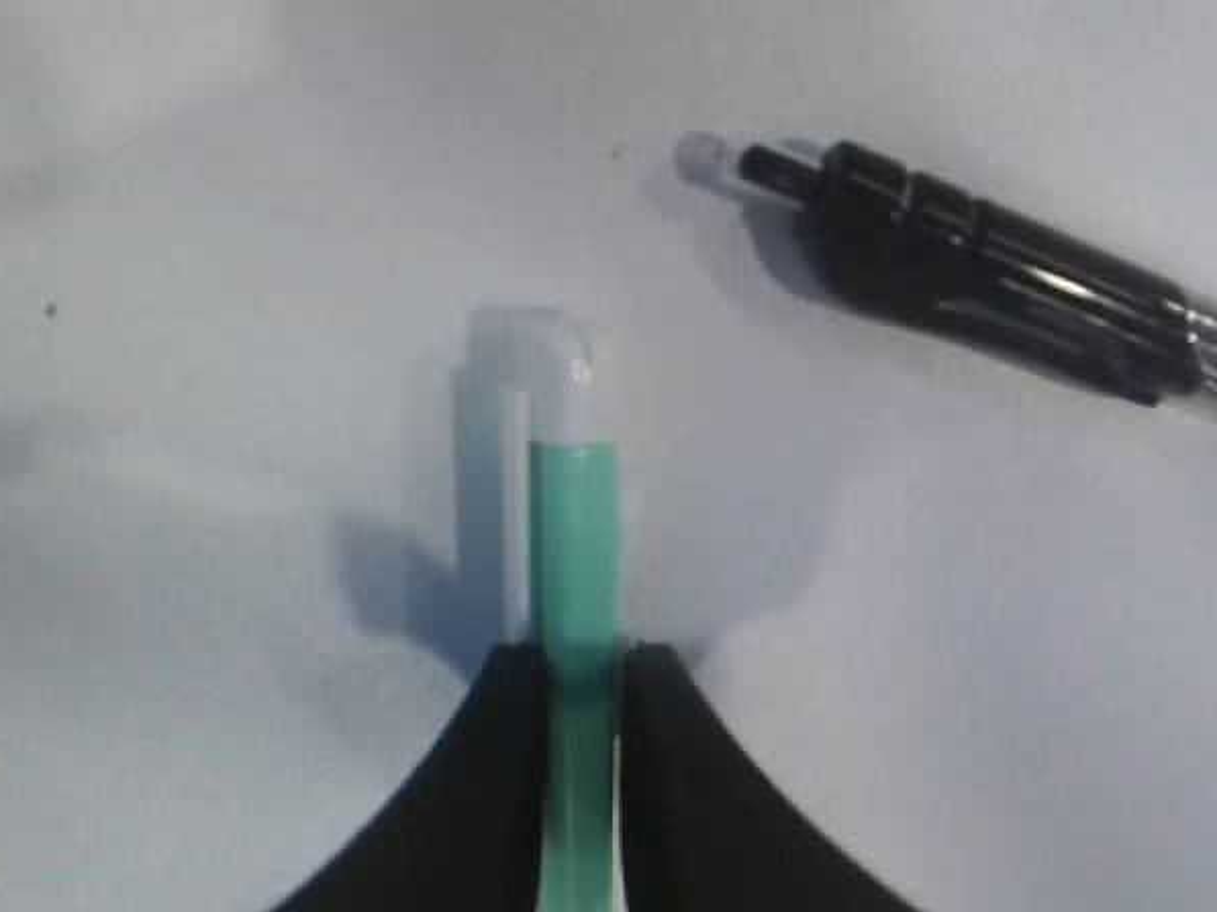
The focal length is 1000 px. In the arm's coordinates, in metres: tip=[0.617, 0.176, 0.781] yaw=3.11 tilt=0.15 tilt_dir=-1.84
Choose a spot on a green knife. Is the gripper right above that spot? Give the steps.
Green knife: pixel (574, 613)
Where the gripper would land: (584, 721)
Offset right in the image ~ 0.000 m
Offset up in the image ~ 0.014 m
Image right, in the arm's axes = (cos(yaw), sin(yaw)) = (cos(3.11), sin(3.11)) = (-1.000, 0.032)
Image up, in the arm's axes = (-sin(yaw), cos(yaw)) = (-0.032, -1.000)
Move = offset right * image right + offset up * image up = 0.000 * (-1.000, 0.032) + 0.014 * (-0.032, -1.000) = (0.000, -0.014) m
New position = tip + move = (0.617, 0.176) + (0.000, -0.014) = (0.617, 0.162) m
Length of the move = sqrt(0.000**2 + (-0.014)**2) = 0.014 m
Lined up (within 0.02 m)? 0.014 < 0.02, so yes
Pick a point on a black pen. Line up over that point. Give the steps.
Black pen: pixel (991, 294)
Where the gripper would land: (584, 721)
Offset right in the image ~ 0.045 m
Offset up in the image ~ 0.050 m
Image right, in the arm's axes = (cos(yaw), sin(yaw)) = (cos(3.11), sin(3.11)) = (-1.000, 0.032)
Image up, in the arm's axes = (-sin(yaw), cos(yaw)) = (-0.032, -1.000)
Move = offset right * image right + offset up * image up = 0.045 * (-1.000, 0.032) + 0.050 * (-0.032, -1.000) = (-0.047, -0.049) m
New position = tip + move = (0.617, 0.176) + (-0.047, -0.049) = (0.570, 0.127) m
Length of the move = sqrt((-0.047)**2 + (-0.049)**2) = 0.068 m
Lined up before moving (within 0.02 m)? 0.068 >= 0.02, so no
